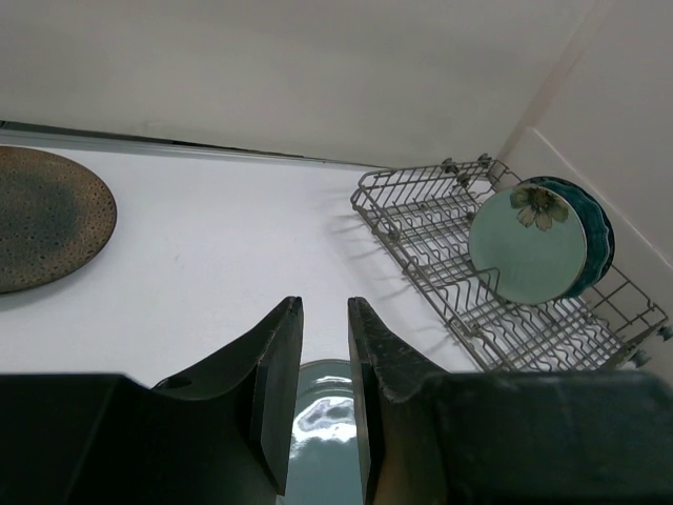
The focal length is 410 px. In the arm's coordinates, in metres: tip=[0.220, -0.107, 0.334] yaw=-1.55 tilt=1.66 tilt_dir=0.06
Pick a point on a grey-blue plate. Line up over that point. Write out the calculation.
Grey-blue plate: pixel (322, 421)
Going straight down, the gripper lands: below the image
Error right in the image ≈ 0.100 m
Error up in the image ≈ 0.103 m
Image right, in the arm's axes = (cos(yaw), sin(yaw)) = (cos(-1.55), sin(-1.55)) = (0.021, -1.000)
Image up, in the arm's axes = (-sin(yaw), cos(yaw)) = (1.000, 0.021)
Move = error right × image right + error up × image up = 0.100 × (0.021, -1.000) + 0.103 × (1.000, 0.021) = (0.105, -0.098) m
New position = tip + move = (0.220, -0.107) + (0.105, -0.098) = (0.325, -0.205) m
Length of the move = √(0.105² + (-0.098)²) = 0.144 m
Lined up before the move (within 0.02 m)? 0.144 ≥ 0.02, so no
